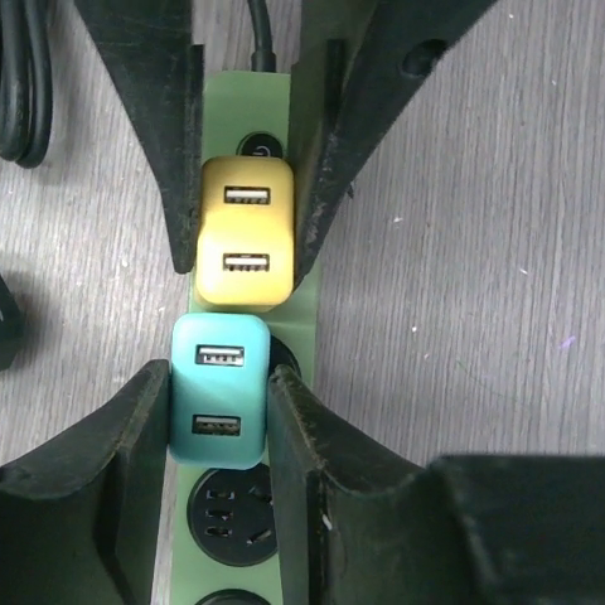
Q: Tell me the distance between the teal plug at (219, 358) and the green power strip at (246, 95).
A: 10.2 centimeters.
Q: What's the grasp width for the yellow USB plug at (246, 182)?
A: 2.4 centimeters.
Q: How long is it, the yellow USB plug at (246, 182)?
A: 4.1 centimeters.
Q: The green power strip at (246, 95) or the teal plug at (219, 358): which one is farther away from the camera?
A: The green power strip.
